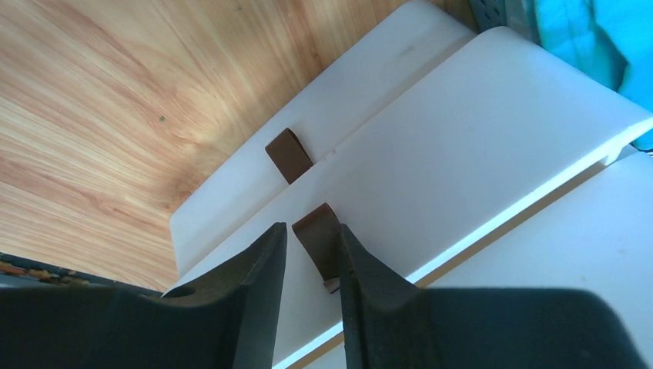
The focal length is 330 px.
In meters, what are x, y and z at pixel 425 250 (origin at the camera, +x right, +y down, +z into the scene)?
(0.043, 0.029, 0.140)

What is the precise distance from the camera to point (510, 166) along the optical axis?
13.4cm

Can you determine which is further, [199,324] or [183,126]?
[183,126]

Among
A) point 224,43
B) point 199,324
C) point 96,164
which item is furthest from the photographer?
point 96,164

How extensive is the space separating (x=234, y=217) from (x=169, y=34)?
116mm

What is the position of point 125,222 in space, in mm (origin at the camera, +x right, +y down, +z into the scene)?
(-154, 31, 256)

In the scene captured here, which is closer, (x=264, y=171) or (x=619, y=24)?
(x=619, y=24)

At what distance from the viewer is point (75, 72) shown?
166 mm

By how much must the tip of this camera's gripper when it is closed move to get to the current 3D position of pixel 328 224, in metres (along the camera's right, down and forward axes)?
(0.008, 0.001, 0.013)

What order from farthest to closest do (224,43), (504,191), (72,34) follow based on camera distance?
1. (224,43)
2. (72,34)
3. (504,191)

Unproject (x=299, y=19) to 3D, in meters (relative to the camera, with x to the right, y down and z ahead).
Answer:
(-0.014, -0.097, 0.195)

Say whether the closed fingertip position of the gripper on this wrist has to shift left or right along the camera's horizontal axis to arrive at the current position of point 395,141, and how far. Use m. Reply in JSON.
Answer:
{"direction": "right", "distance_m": 0.042}

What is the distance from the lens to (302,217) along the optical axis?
0.589 feet

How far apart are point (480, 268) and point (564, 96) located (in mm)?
80

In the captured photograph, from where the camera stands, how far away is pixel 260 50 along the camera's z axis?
199 millimetres

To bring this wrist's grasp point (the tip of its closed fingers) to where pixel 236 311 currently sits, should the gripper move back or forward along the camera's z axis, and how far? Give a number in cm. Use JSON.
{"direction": "back", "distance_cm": 8.5}

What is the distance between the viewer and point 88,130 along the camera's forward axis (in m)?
0.191

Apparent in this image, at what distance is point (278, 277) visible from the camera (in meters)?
0.117

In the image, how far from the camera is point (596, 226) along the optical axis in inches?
5.35

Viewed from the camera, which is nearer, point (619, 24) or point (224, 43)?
point (619, 24)

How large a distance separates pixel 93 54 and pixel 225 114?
78 mm

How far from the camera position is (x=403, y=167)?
159 mm

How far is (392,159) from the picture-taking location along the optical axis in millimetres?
163

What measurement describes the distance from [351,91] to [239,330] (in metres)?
0.173

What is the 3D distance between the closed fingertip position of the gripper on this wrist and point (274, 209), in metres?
0.049

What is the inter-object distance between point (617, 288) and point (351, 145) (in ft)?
0.417

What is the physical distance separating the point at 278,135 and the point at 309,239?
0.262 ft
